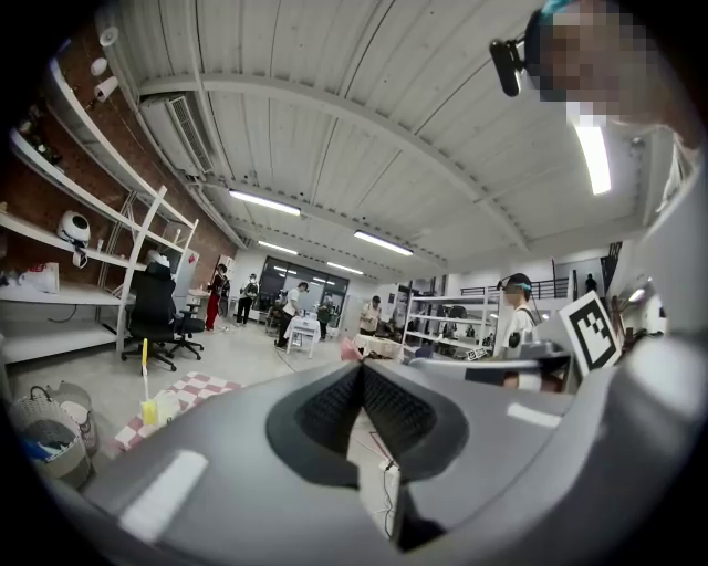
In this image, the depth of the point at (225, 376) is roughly 162.1 cm.
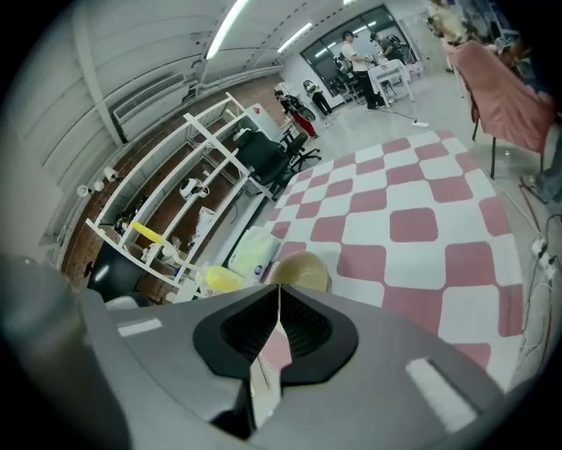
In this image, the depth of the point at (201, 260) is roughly 206.4 cm.
